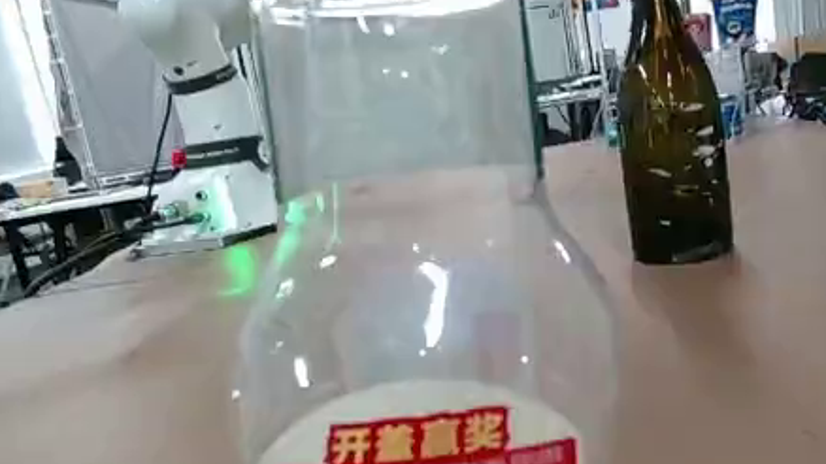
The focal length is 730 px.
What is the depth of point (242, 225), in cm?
108.4
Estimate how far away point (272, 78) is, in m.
0.103
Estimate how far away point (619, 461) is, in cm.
31.5
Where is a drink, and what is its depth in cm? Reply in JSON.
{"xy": [674, 131], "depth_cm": 57.4}
